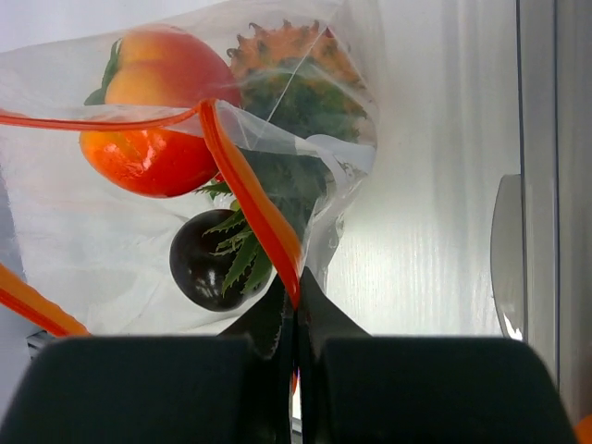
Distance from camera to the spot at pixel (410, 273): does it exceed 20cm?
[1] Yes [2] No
[1] Yes
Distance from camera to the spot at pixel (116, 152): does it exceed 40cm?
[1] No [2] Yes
[1] No
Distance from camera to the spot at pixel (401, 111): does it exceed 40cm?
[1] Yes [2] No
[2] No
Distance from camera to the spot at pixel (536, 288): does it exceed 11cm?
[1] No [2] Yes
[2] Yes
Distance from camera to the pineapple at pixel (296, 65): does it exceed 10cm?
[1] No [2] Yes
[2] Yes
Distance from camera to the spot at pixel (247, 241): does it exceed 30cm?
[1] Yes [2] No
[2] No
